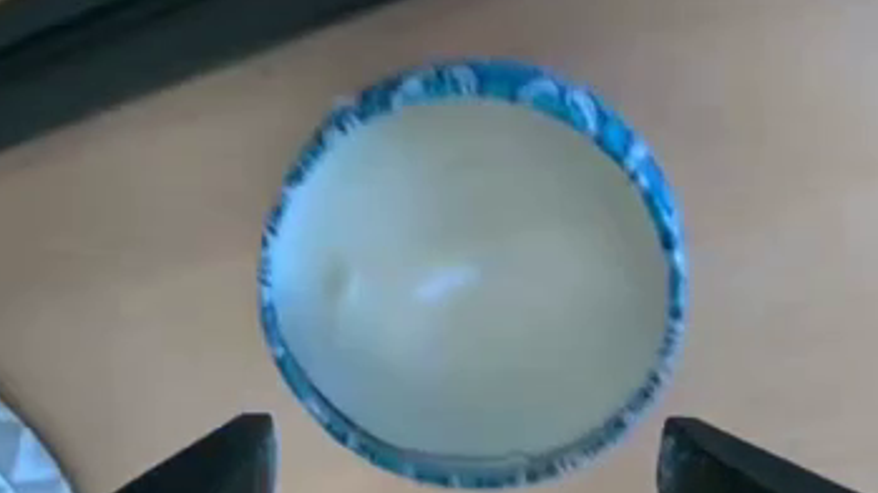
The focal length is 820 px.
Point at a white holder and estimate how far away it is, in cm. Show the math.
Pixel: (474, 275)
Edge pixels: (260, 275), (688, 275)
Apparent size = 688 − 260 = 428 px
Physical size ≈ 5.9 cm
Distance = focal length × physical size ÷ apparent size = 820 × 5.9 ÷ 428 = 11.3 cm
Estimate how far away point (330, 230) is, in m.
0.12
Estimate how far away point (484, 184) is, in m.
0.11
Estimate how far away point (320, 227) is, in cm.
11.5
